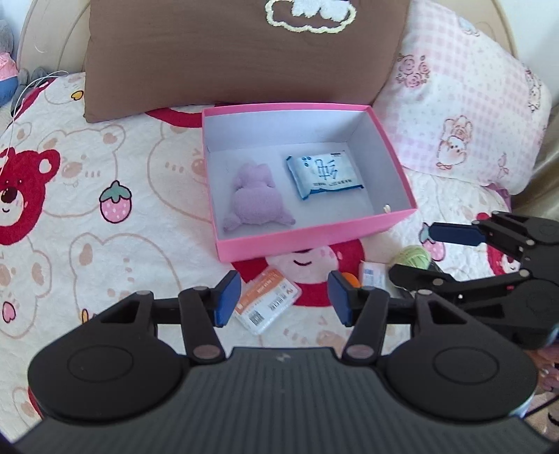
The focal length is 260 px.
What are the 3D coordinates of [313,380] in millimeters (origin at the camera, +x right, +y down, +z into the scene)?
(7, 38, 51)

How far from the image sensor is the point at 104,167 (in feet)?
1.26

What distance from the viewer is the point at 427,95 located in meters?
0.43

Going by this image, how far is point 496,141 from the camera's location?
1.566ft

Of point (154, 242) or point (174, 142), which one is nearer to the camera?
point (154, 242)

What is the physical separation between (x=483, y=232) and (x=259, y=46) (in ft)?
1.39

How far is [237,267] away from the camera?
14.67 inches

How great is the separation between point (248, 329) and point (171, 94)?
0.43 m

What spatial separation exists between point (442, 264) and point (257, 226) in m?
0.36

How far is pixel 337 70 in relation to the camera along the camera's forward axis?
42.5cm

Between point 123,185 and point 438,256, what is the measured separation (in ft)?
1.95

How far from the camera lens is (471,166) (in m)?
0.51

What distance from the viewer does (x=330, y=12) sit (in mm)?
337

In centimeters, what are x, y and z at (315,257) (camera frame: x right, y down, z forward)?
(5.2, 6.6, 40.2)

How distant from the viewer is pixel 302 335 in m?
0.34

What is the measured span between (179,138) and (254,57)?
0.20 meters

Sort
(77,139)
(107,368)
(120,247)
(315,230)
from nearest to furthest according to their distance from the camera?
(107,368) → (315,230) → (120,247) → (77,139)

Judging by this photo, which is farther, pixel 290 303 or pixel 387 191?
pixel 387 191

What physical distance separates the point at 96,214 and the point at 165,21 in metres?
0.35

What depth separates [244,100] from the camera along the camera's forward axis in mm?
472

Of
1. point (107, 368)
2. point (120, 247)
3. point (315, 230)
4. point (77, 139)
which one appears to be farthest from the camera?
point (77, 139)

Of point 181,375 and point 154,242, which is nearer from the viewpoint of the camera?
point 181,375

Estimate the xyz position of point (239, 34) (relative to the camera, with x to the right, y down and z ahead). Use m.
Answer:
(-0.072, -0.308, 0.360)
